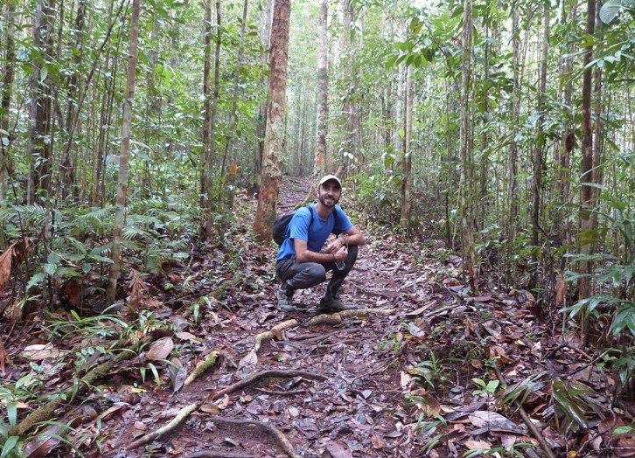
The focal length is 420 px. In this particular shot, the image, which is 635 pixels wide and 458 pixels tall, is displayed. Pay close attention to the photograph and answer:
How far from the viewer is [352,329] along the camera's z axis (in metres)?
4.24

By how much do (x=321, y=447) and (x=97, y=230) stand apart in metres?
3.07

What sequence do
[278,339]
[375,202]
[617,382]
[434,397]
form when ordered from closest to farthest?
[617,382] → [434,397] → [278,339] → [375,202]

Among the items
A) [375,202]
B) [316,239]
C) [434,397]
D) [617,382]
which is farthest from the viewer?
[375,202]

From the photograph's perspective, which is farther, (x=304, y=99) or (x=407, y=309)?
(x=304, y=99)

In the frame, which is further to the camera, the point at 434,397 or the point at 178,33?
the point at 178,33

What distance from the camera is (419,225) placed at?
8523mm

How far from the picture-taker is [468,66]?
453 cm

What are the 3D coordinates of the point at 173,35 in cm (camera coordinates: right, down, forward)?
(-171, -230, 493)

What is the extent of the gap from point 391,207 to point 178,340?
22.7 feet

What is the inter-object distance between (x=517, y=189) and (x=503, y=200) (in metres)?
0.30

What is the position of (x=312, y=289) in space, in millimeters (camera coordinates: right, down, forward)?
(-68, 864, 5898)

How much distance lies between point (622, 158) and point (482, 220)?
3269 mm

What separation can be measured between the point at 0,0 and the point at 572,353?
564 centimetres

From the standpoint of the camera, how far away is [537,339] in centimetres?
341

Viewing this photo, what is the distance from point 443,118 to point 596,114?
268cm

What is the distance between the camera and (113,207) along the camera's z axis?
4.06 m

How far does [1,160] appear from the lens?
14.5 ft

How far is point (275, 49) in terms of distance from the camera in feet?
23.2

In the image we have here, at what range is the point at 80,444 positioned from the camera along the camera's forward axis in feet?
7.56

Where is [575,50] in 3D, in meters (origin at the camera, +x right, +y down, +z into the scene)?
(3.25, -2.25, 5.22)

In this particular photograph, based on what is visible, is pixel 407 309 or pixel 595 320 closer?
pixel 595 320

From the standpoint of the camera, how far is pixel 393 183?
9.00m
